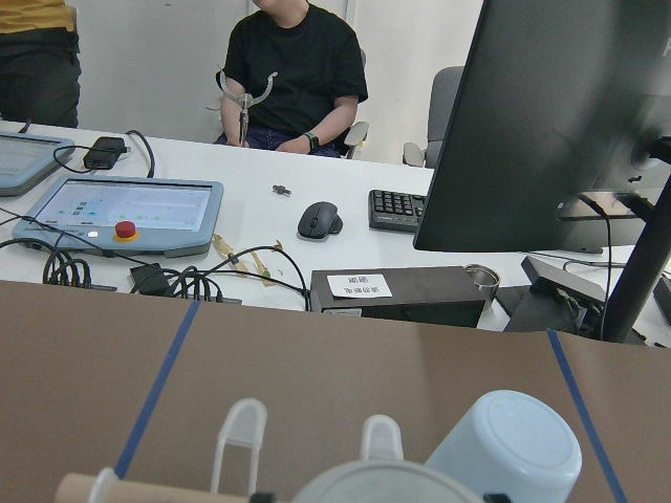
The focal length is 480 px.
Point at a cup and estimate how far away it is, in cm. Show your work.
Location: (483, 277)
Endpoints: (477, 264), (493, 298)
Size in pixels = √((493 − 477)² + (298 − 264)²) = 38 px
Physical size ≈ 5.8 cm
Distance from the camera = focal length × physical size / size in pixels = 480 × 5.8 / 38 = 73.3 cm
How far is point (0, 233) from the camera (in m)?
0.77
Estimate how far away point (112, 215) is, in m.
0.80
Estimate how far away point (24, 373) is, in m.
0.43
